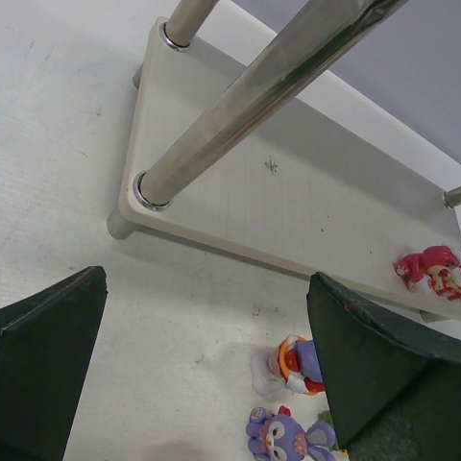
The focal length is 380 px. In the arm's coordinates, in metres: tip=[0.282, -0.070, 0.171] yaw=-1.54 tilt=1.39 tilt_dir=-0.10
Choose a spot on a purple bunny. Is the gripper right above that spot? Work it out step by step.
Purple bunny: at (279, 439)
Where the gripper would land: (84, 339)
Gap right in the image: about 0.144 m
Gap up in the image: about -0.062 m
Image right, in the arm's axes = (cos(yaw), sin(yaw)) = (cos(-1.54), sin(-1.54)) = (0.031, -1.000)
Image up, in the arm's axes = (-sin(yaw), cos(yaw)) = (1.000, 0.031)
Move = gap right * image right + gap up * image up = 0.144 * (0.031, -1.000) + (-0.062) * (1.000, 0.031) = (-0.058, -0.146) m
Target = tip + move = (0.282, -0.070) + (-0.058, -0.146) = (0.224, -0.216) m
Length of the move = sqrt((-0.058)^2 + (-0.146)^2) = 0.157 m
Lined up (within 0.02 m)? 0.157 >= 0.02, so no
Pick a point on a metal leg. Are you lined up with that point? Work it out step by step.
Metal leg: at (326, 29)
Where the gripper would land: (84, 339)
Gap right in the image: about 0.006 m
Gap up in the image: about 0.077 m
Image right, in the arm's axes = (cos(yaw), sin(yaw)) = (cos(-1.54), sin(-1.54)) = (0.031, -1.000)
Image up, in the arm's axes = (-sin(yaw), cos(yaw)) = (1.000, 0.031)
Move = gap right * image right + gap up * image up = 0.006 * (0.031, -1.000) + 0.077 * (1.000, 0.031) = (0.077, -0.004) m
Target = tip + move = (0.282, -0.070) + (0.077, -0.004) = (0.359, -0.074) m
Length of the move = sqrt(0.077^2 + (-0.004)^2) = 0.077 m
Lined up (within 0.02 m)? 0.077 >= 0.02, so no
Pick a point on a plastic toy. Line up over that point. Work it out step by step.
Plastic toy: at (284, 367)
Where the gripper would land: (84, 339)
Gap right in the image: about 0.150 m
Gap up in the image: about -0.011 m
Image right, in the arm's axes = (cos(yaw), sin(yaw)) = (cos(-1.54), sin(-1.54)) = (0.031, -1.000)
Image up, in the arm's axes = (-sin(yaw), cos(yaw)) = (1.000, 0.031)
Move = gap right * image right + gap up * image up = 0.150 * (0.031, -1.000) + (-0.011) * (1.000, 0.031) = (-0.006, -0.150) m
Target = tip + move = (0.282, -0.070) + (-0.006, -0.150) = (0.276, -0.220) m
Length of the move = sqrt((-0.006)^2 + (-0.150)^2) = 0.150 m
Lined up already (within 0.02 m)? 0.150 >= 0.02, so no
